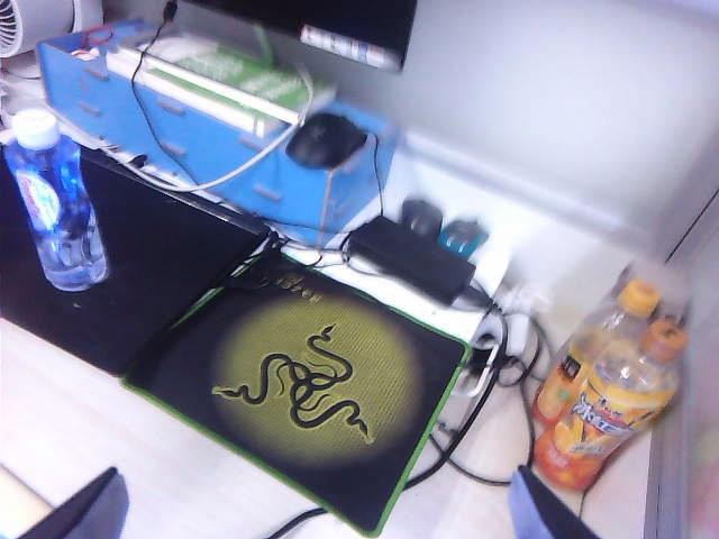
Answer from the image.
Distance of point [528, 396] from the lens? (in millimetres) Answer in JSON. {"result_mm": 637}
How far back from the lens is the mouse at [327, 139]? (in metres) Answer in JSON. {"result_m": 0.618}
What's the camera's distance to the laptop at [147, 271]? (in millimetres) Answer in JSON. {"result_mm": 559}
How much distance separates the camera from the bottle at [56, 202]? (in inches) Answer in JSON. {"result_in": 17.6}
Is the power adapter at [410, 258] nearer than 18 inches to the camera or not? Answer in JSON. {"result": false}
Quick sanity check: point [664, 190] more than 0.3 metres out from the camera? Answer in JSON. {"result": true}
